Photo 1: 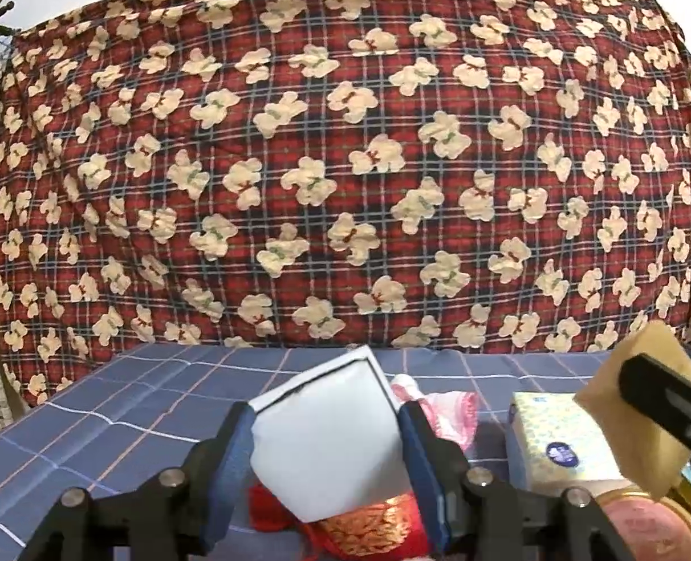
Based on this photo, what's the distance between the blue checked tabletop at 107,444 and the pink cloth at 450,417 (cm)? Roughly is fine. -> 32 centimeters
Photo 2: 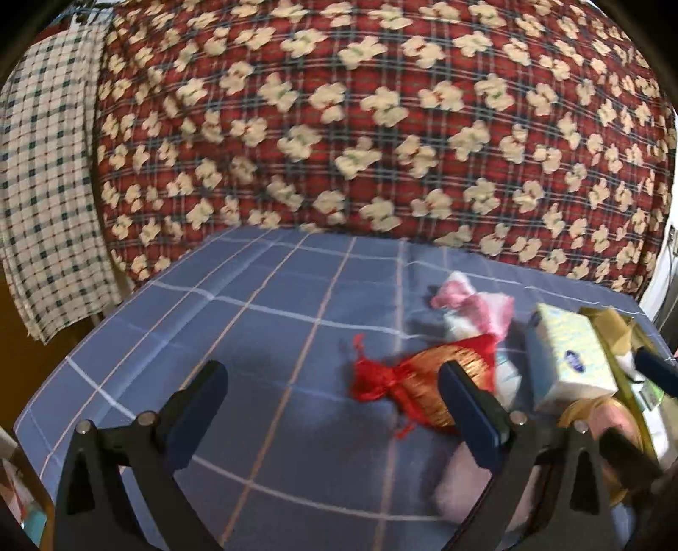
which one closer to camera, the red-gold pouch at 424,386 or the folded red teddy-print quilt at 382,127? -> the red-gold pouch
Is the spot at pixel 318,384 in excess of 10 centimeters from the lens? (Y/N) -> Y
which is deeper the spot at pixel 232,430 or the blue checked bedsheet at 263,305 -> the blue checked bedsheet at 263,305
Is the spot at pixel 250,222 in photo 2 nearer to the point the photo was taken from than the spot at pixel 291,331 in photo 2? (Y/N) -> N
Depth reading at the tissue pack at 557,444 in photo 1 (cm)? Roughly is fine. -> 19 centimeters
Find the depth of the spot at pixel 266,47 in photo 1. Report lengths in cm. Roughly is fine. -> 47 centimeters
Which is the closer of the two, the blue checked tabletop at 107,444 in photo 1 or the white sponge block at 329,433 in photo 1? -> the white sponge block
